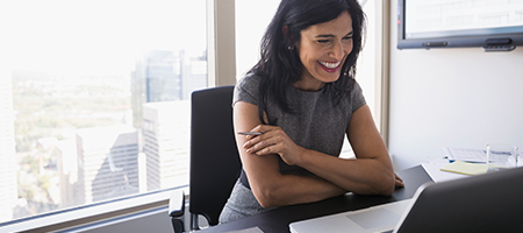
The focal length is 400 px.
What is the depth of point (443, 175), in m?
1.565
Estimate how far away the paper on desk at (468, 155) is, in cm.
182.5
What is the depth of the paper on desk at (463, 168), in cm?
160.4
